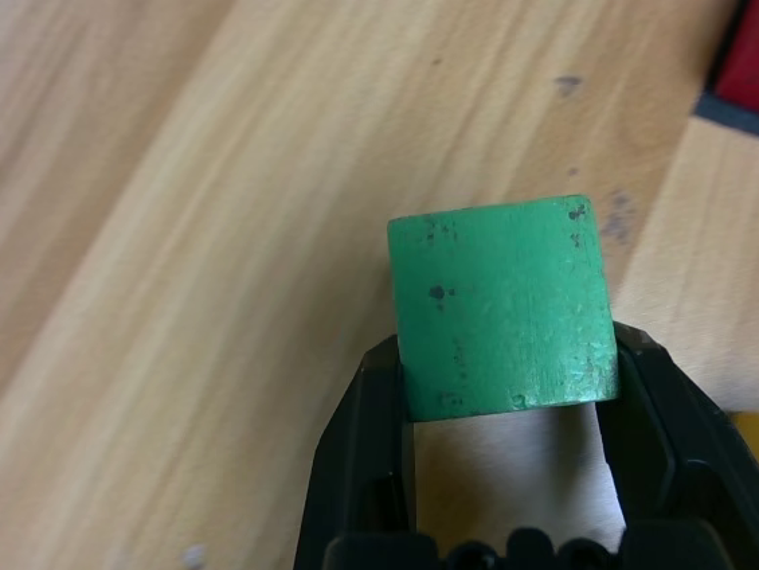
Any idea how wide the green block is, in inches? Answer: About 1.6 inches
